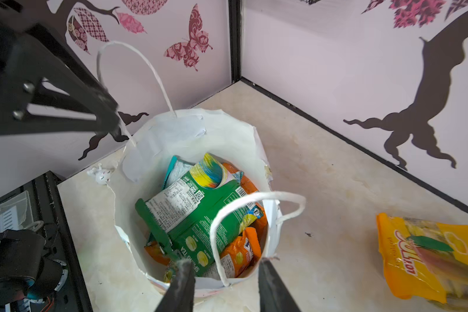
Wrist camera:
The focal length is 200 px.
<question>Using only one horizontal arrow key, which one, left or right, walks a crosshair from the green packet at pixel (179, 213) onto the yellow mango packet at pixel (437, 264)?
[A] left
[B] right</question>
<answer>B</answer>
<question>Which of left or right would make the claim 'the green packet at pixel (179, 213) isn't on the gripper's ___' the truth, judging by the camera view?
[A] left
[B] right</question>
<answer>B</answer>
